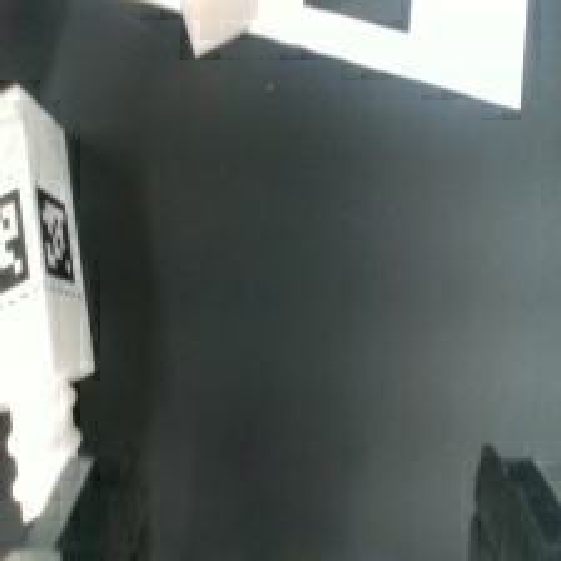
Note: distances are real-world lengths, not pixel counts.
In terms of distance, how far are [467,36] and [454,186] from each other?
38 millimetres

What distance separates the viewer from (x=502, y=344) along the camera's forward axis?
163 mm

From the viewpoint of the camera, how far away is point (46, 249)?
0.480 feet

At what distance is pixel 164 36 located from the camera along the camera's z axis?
175mm

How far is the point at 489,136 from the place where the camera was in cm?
16.9

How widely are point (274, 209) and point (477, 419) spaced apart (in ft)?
0.315

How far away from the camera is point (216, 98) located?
6.79 inches

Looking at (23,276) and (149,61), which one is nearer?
(23,276)

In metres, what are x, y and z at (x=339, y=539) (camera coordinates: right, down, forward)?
(0.022, 0.059, 0.159)

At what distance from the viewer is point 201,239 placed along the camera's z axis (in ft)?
0.554

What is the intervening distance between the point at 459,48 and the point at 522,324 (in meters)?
0.070

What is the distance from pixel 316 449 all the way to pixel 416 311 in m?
0.052

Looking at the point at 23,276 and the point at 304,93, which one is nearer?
the point at 23,276

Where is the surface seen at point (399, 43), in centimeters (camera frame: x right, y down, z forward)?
(5.0, -5.7, 17.2)

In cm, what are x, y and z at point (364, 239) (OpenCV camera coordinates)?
(3.4, -0.9, 16.7)

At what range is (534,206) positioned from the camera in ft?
0.546

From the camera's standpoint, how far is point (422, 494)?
15.9 cm

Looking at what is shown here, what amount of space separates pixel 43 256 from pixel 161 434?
0.058 metres

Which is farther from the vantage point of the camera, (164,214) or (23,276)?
(164,214)

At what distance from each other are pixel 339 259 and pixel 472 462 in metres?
0.070

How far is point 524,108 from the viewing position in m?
0.169
